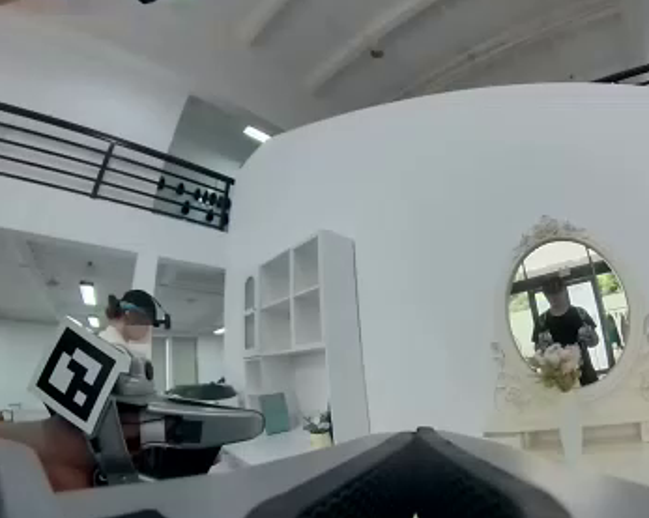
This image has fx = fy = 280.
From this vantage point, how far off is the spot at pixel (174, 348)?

355 cm

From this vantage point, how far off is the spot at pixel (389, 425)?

126 cm

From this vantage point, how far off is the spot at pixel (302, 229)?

221 cm

